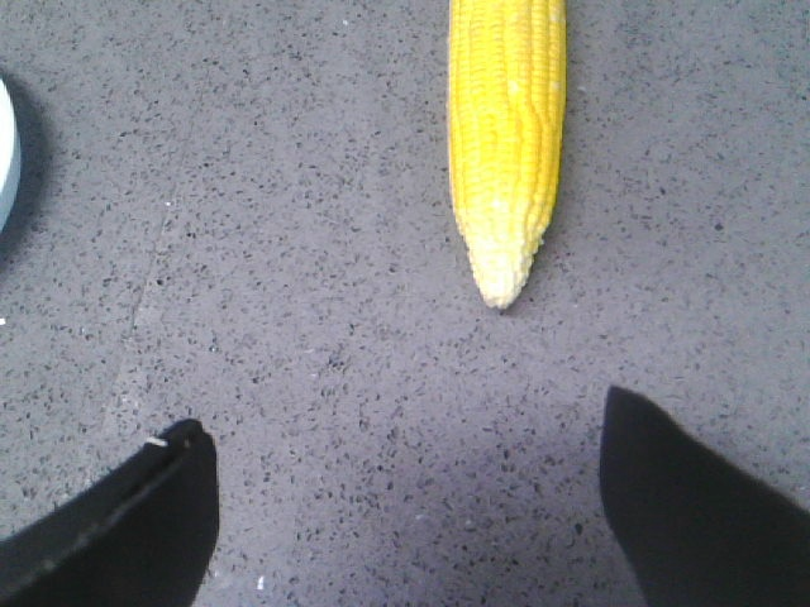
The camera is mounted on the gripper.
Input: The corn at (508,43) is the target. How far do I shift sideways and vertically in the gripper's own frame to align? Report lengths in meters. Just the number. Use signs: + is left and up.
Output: [-0.038, 0.075]
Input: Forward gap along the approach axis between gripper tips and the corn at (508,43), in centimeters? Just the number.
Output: 17.1
